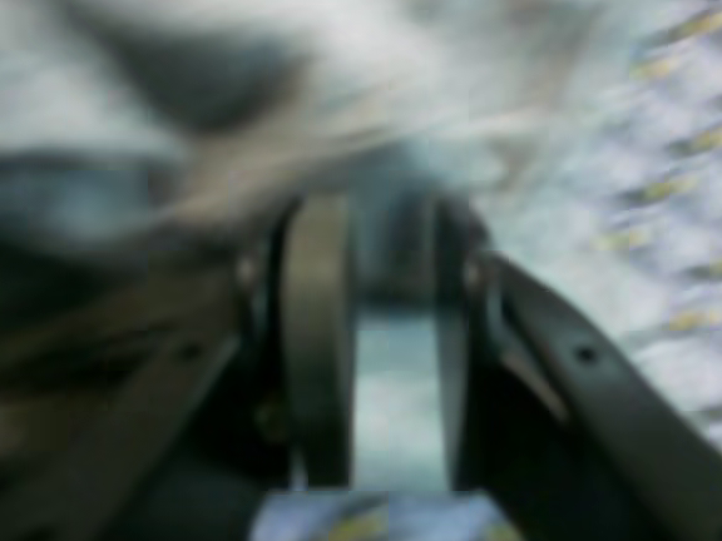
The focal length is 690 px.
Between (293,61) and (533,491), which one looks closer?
(533,491)

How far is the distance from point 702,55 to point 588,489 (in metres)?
0.192

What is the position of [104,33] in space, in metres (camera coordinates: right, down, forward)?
(-0.050, -0.046, 0.139)

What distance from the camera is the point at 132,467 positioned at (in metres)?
0.067

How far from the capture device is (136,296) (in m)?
0.129

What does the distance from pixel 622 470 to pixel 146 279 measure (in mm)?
95

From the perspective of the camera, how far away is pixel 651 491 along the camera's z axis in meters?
0.060

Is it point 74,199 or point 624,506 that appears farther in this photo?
point 74,199

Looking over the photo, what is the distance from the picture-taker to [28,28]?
0.132m

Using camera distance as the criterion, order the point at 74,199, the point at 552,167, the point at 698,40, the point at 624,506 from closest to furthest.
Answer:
1. the point at 624,506
2. the point at 74,199
3. the point at 552,167
4. the point at 698,40

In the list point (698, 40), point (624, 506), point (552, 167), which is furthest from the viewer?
point (698, 40)

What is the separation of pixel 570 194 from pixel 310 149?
85 mm

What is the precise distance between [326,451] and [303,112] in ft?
0.242

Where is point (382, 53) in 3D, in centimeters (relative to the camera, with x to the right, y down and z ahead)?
(0.5, -4.9, 15.6)

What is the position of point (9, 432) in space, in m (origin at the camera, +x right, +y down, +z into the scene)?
(-0.065, 0.030, 0.129)

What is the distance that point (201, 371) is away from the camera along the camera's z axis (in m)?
0.082

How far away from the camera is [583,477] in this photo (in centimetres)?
6.9

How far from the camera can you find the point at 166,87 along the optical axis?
142 millimetres

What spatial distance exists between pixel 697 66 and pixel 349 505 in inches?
6.76

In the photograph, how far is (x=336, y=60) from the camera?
5.84 inches

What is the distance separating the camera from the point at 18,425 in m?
0.130

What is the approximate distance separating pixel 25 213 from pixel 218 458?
6.8 centimetres

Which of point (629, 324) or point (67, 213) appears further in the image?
point (629, 324)
